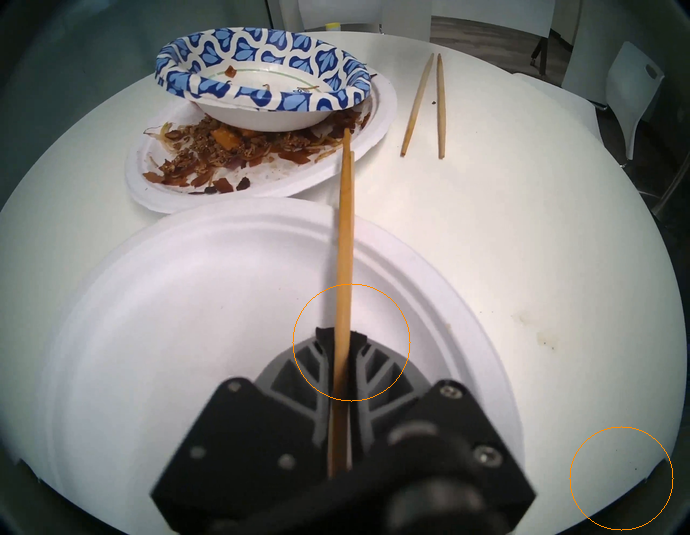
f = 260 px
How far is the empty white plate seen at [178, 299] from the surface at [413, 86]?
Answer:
30.0 cm
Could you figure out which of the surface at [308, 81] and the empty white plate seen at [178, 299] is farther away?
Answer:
the surface at [308, 81]
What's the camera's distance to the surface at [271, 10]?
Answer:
129.2 cm
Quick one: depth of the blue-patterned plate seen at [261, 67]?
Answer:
25.4 cm
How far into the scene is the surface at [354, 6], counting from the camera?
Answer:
119.1 cm
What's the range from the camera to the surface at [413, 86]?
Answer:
26.5 cm
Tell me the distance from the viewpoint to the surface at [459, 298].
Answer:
11.8 cm
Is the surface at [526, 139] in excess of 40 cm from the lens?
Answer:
no
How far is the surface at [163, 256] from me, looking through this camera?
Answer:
15.3 cm
